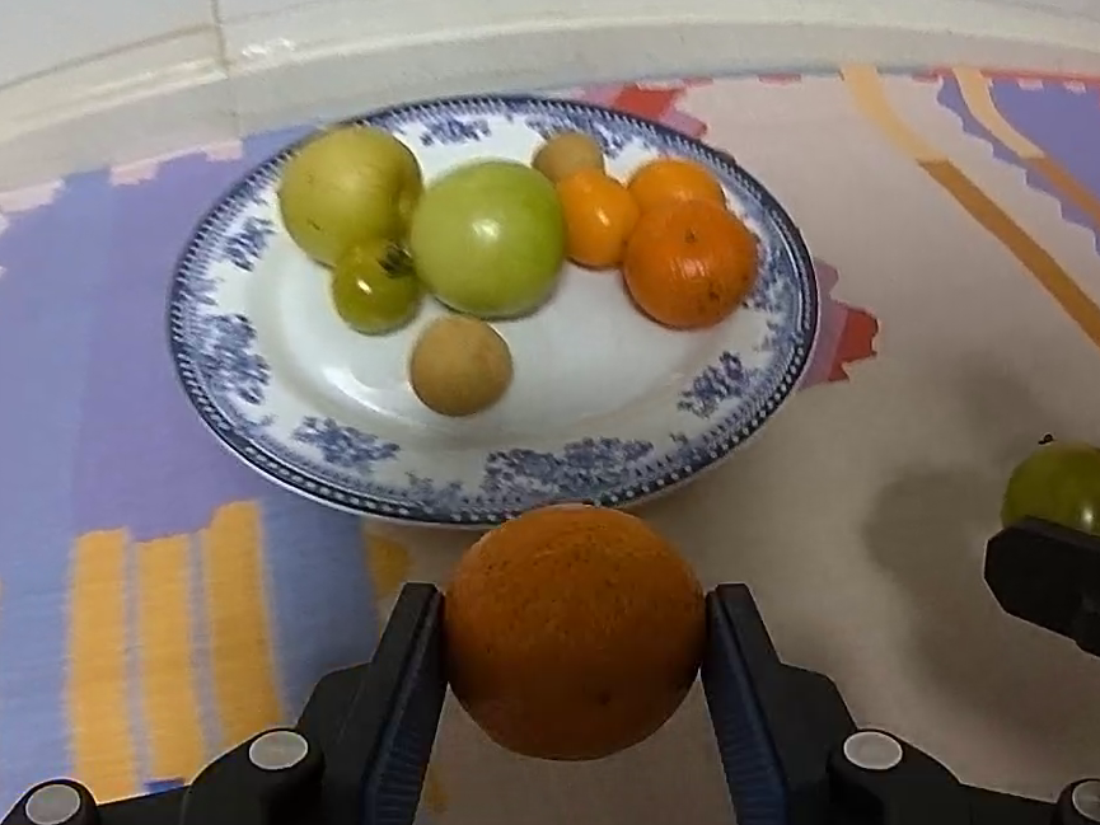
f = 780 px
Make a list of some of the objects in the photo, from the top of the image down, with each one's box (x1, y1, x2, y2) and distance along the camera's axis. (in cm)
1. blue and white plate: [168, 97, 818, 525], 22.4 cm
2. green apple: [278, 126, 423, 266], 23.3 cm
3. green apple: [407, 160, 565, 318], 22.0 cm

